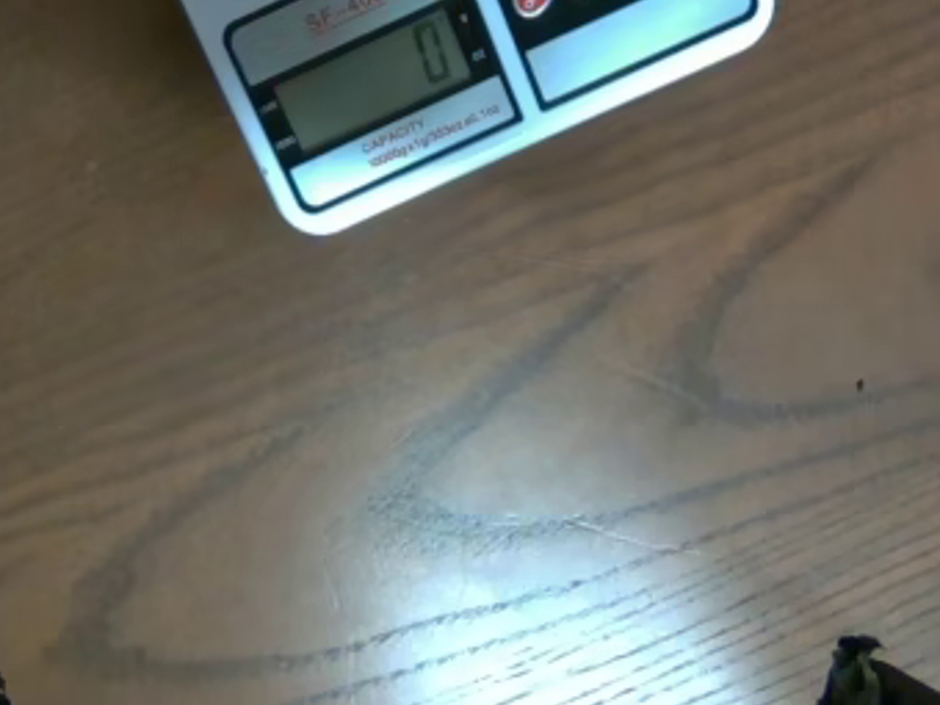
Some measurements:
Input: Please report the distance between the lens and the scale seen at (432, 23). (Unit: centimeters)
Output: around 24.5 centimeters
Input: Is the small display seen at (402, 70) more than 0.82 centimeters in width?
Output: yep
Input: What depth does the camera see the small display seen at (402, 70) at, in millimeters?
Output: around 247 millimeters
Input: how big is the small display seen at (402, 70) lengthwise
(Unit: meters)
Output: around 0.052 meters
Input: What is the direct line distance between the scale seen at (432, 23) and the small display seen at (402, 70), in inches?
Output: around 0.6 inches
